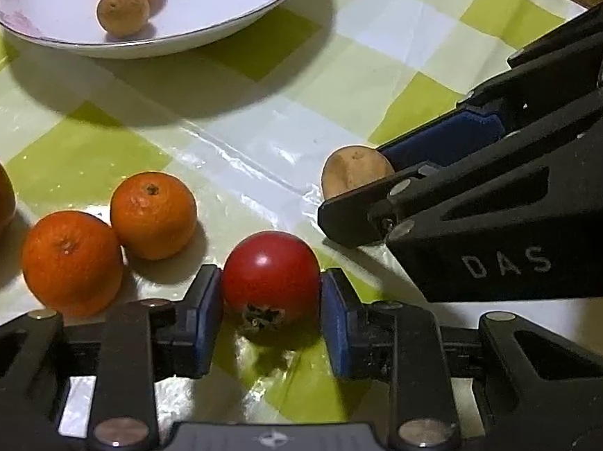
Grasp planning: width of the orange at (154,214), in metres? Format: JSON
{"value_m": 0.029}
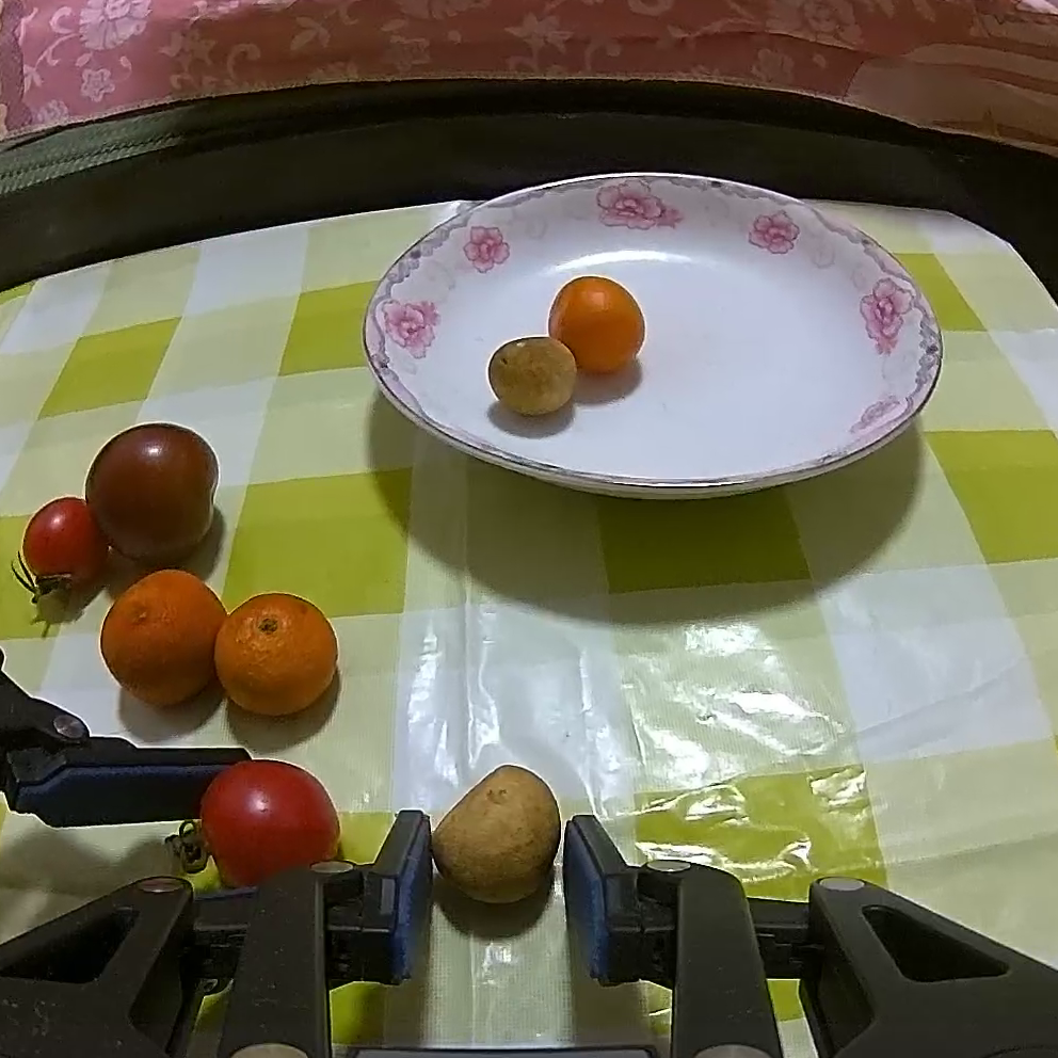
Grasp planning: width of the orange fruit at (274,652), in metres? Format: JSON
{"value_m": 0.030}
